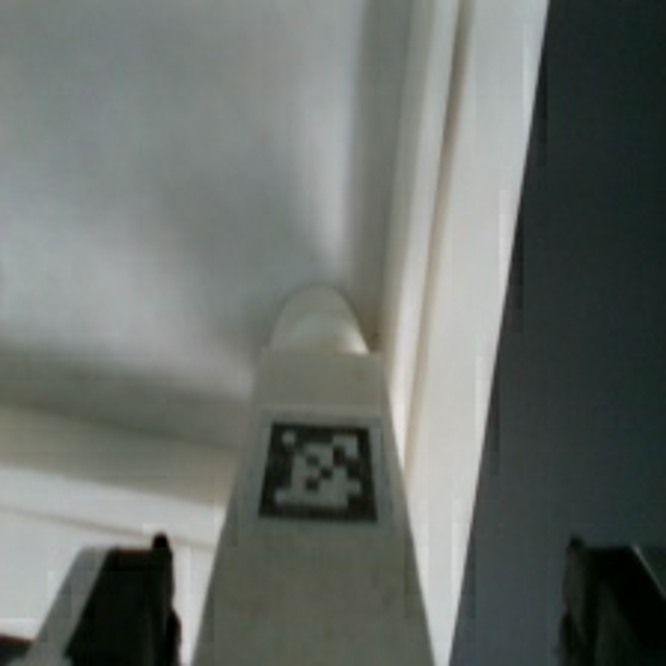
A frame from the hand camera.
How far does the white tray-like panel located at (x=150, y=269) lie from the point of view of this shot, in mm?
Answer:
146 mm
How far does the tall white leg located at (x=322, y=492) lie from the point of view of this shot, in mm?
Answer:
83 mm
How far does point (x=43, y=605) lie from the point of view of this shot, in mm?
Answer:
126 mm
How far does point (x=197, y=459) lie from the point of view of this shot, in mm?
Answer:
147 mm
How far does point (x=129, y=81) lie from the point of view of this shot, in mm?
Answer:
140 mm
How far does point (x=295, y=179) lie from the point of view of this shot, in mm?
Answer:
149 mm
